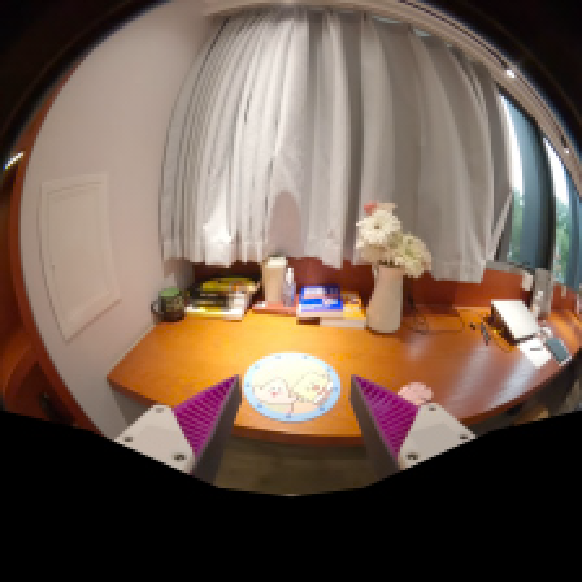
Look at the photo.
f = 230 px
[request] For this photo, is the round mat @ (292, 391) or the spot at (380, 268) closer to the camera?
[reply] The round mat @ (292, 391) is nearer.
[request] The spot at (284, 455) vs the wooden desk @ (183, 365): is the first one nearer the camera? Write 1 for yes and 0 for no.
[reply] 0
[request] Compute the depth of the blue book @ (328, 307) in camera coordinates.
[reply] Roughly 70.6 cm from the viewpoint.
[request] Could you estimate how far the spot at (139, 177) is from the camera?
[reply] Depth: 50.8 cm.
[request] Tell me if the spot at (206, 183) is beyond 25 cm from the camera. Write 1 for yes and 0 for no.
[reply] 1
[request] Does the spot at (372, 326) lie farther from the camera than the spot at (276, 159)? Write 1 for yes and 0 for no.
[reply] 1
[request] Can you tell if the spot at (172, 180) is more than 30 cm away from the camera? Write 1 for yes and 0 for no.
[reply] 1
